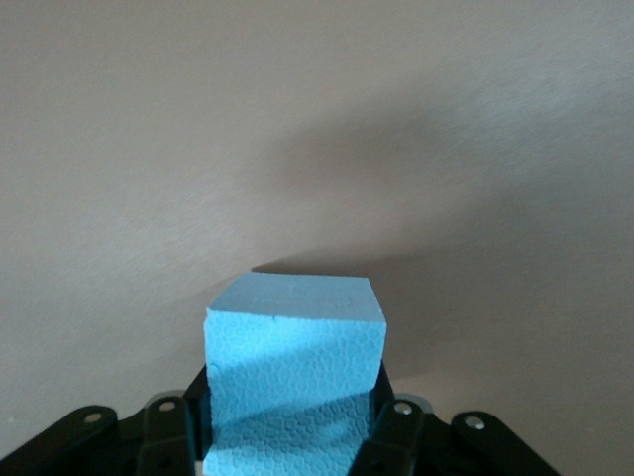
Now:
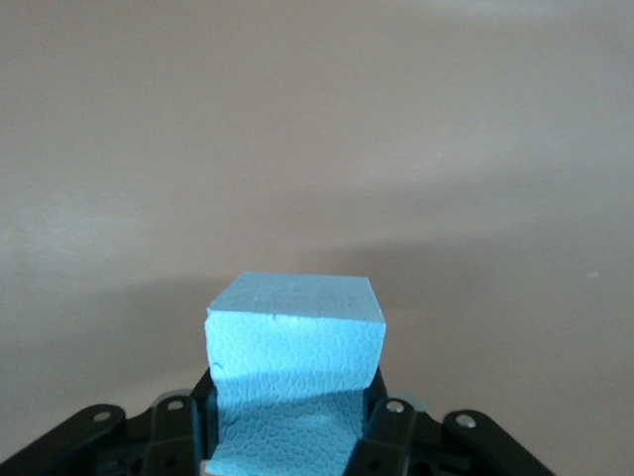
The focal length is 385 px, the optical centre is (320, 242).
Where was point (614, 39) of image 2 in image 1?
out of view
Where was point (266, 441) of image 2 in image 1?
moved
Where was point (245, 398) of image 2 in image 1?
moved
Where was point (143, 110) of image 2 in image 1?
out of view
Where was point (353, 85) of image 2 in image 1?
out of view
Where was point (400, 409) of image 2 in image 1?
on the gripper
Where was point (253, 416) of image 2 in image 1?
moved
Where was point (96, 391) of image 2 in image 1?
[555, 373]
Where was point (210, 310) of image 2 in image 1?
moved
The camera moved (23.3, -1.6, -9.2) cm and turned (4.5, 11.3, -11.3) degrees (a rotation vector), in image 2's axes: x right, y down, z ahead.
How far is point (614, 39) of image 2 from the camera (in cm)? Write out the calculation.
Same point in image 1: out of view, so can't triangulate
Depth ≈ 35.1 cm
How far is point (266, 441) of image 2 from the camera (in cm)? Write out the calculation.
Same point in image 1: it moved, so can't triangulate
Depth ≈ 13.0 cm
